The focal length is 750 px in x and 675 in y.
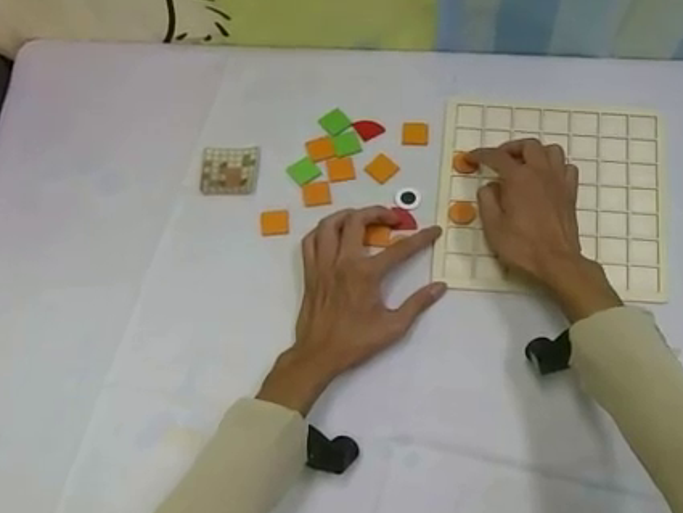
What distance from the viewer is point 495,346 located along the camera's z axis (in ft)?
2.203

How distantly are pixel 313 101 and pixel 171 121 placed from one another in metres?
0.144

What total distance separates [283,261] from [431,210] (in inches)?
5.99

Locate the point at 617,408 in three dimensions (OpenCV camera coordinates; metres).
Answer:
(0.192, 0.117, 0.510)

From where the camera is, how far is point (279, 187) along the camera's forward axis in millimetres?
748

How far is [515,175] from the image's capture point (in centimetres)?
64.6

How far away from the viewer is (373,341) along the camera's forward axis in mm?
656

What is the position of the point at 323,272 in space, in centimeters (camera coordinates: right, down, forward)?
(-1.4, 1.6, 66.9)

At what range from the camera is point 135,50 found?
2.671 feet

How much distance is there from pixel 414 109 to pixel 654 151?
245 millimetres

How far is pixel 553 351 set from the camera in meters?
0.613

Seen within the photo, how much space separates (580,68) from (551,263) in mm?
282

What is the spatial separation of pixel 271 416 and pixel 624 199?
1.315 ft

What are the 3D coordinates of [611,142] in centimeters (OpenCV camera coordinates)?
(27.0, -12.7, 72.3)

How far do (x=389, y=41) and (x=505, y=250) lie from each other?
0.931ft

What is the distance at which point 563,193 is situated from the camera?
641 millimetres

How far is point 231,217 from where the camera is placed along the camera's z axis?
0.746 m

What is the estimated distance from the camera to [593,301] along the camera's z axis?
1.858 feet
